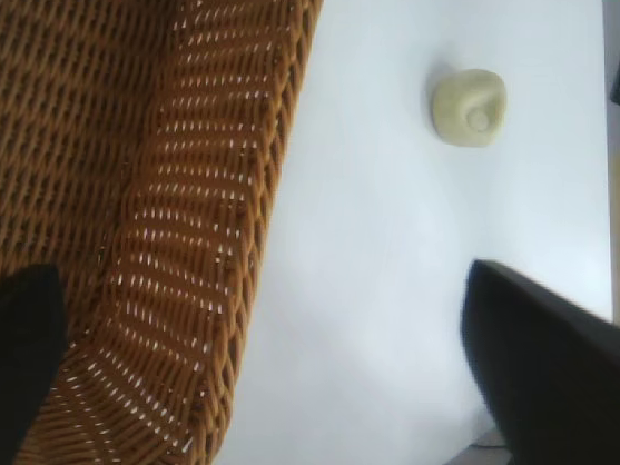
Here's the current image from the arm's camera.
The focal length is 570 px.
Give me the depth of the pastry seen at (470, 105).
About 0.444 m from the camera.
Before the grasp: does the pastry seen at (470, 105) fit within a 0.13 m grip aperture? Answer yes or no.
yes
